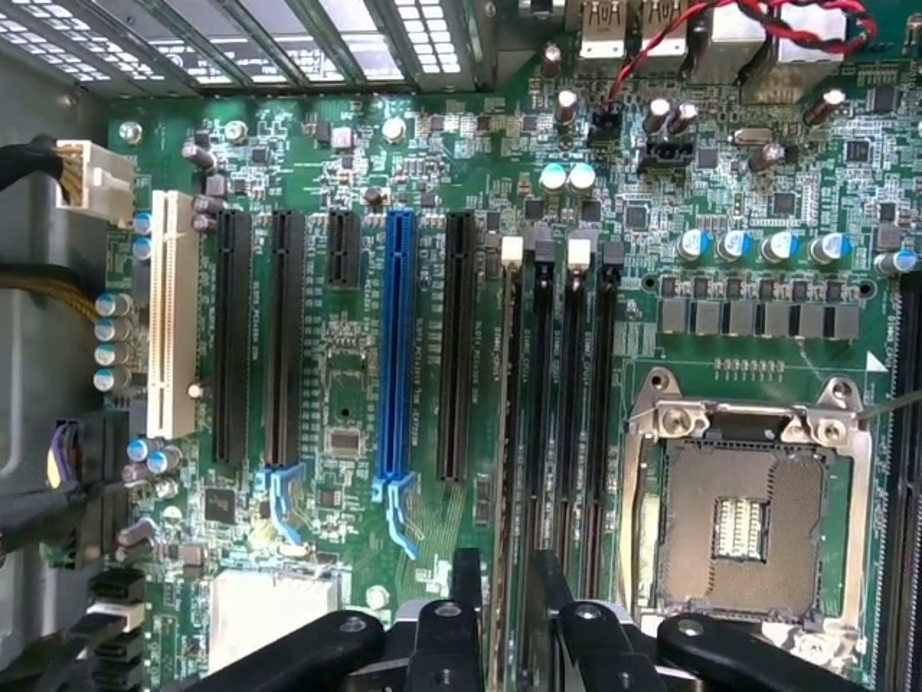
the empty CPU socket seen at x=744, y=499 est. width = 0.048 meters
depth of the ram seen at x=510, y=434 = 0.193 meters
distance camera to the empty CPU socket seen at x=744, y=499 = 0.185 meters
